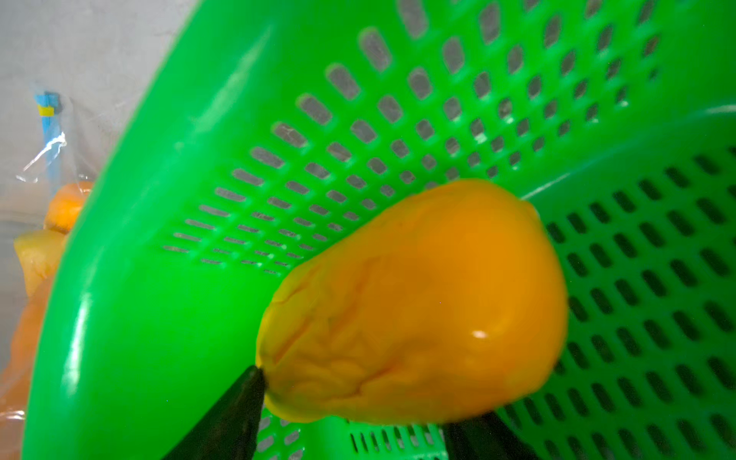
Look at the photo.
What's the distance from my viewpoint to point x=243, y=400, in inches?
I'd estimate 2.9 in.
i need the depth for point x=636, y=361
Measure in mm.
Point x=636, y=361 sits about 81 mm away.
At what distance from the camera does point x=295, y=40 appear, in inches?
The camera is 2.2 in from point x=295, y=40.
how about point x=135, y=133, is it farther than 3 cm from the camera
Yes.
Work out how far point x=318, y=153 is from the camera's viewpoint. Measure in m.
Roughly 0.084 m from the viewpoint.
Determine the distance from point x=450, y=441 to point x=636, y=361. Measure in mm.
Straight line: 64 mm.
